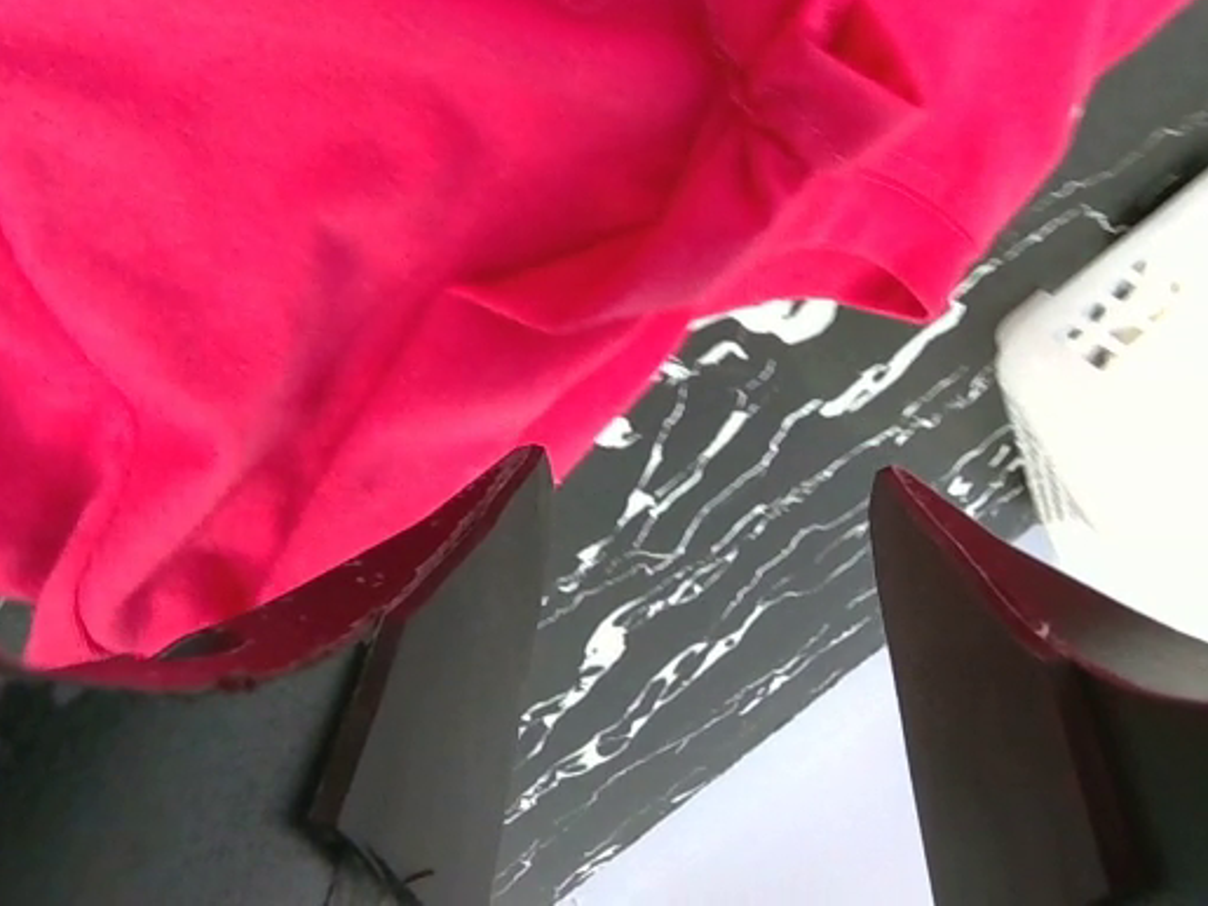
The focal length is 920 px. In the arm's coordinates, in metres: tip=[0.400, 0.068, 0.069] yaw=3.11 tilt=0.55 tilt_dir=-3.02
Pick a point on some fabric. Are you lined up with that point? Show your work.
Fabric: at (385, 102)
Spot straight below the gripper: (613, 352)
Error right in the picture ≈ -0.025 m
Error up in the picture ≈ 0.051 m
Picture right, in the arm's axes = (cos(yaw), sin(yaw)) = (cos(3.11), sin(3.11)) = (-1.000, 0.032)
Picture up, in the arm's axes = (-sin(yaw), cos(yaw)) = (-0.032, -1.000)
Move = error right * picture right + error up * picture up = -0.025 * (-1.000, 0.032) + 0.051 * (-0.032, -1.000) = (0.023, -0.052) m
New position = tip + move = (0.400, 0.068) + (0.023, -0.052) = (0.423, 0.016) m
Distance to move = sqrt(0.023^2 + (-0.052)^2) = 0.057 m
Lined up (within 0.02 m)? 0.057 >= 0.02, so no
